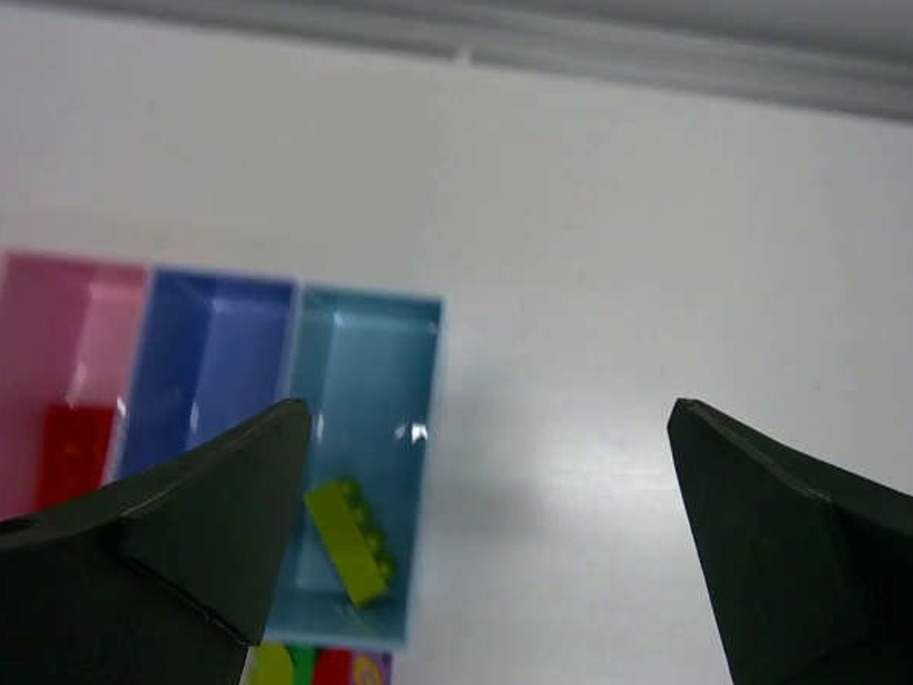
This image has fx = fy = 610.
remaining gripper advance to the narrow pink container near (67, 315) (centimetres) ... 15
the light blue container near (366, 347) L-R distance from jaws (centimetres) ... left: 8
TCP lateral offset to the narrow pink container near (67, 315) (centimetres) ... left: 24
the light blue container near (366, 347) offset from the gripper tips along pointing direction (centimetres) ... 15
